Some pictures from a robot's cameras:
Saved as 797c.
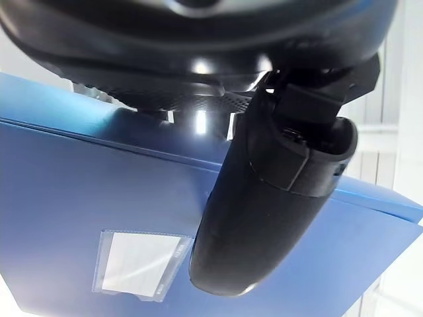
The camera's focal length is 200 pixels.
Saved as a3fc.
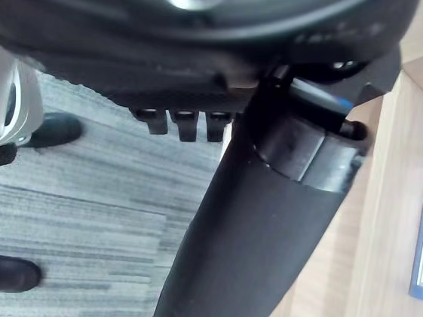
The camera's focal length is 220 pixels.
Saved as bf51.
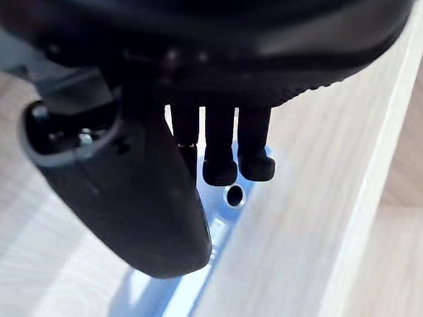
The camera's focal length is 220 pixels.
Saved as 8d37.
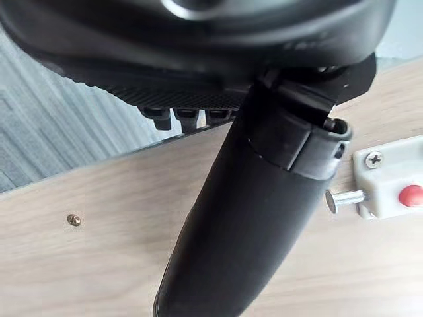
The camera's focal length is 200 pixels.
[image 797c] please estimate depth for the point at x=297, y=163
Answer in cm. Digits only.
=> 4.9
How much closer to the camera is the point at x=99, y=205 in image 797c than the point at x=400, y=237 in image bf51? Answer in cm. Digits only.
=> 34.0
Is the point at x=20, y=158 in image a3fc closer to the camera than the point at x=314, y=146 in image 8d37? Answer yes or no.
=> No.
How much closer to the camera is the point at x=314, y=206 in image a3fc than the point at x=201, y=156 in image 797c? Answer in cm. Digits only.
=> 5.3
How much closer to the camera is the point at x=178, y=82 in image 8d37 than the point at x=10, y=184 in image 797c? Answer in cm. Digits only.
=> 4.6
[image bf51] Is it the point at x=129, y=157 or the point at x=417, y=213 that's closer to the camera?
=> point at x=129, y=157
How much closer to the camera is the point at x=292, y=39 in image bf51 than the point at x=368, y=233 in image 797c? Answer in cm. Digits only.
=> 9.2
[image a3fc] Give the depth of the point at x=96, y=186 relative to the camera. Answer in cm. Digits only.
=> 53.9
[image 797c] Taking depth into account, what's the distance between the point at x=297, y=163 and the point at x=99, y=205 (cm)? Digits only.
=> 10.6
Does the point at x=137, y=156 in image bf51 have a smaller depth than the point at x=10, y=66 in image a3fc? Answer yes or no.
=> Yes.
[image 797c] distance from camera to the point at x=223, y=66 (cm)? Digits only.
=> 4.7
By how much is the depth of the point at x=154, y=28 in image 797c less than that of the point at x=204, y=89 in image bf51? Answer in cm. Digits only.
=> 2.2
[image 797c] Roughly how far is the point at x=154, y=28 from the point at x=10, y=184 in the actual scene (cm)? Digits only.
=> 11.7
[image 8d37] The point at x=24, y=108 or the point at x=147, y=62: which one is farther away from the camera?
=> point at x=24, y=108
